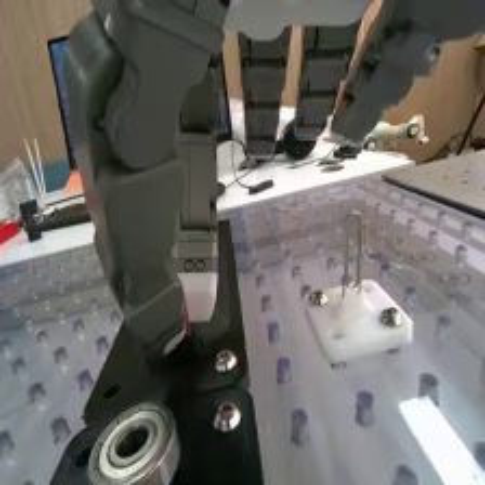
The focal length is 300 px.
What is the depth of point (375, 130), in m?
2.38
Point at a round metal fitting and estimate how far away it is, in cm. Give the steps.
Location: (122, 447)
Endpoints: (96, 443), (178, 443)
Size in the image = 178 − 96 = 82 px
True size ≈ 2.4 cm
Distance from the camera = focal length × true size / size in the image = 300 × 2.4 / 82 = 8.8 cm
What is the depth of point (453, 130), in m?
2.76
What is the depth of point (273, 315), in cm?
16.6
